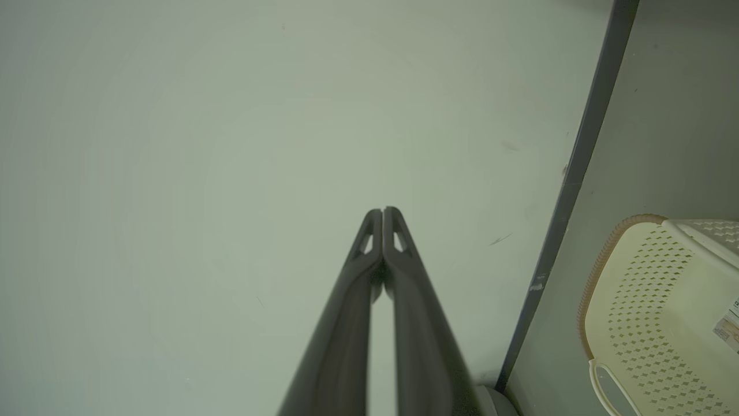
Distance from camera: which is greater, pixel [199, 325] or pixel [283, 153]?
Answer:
pixel [199, 325]
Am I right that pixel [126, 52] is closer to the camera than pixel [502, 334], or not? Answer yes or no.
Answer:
yes
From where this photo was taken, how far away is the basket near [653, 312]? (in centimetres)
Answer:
44.4 centimeters
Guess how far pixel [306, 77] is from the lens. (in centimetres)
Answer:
46.5 centimeters
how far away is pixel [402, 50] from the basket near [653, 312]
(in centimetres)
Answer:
58.3 centimeters
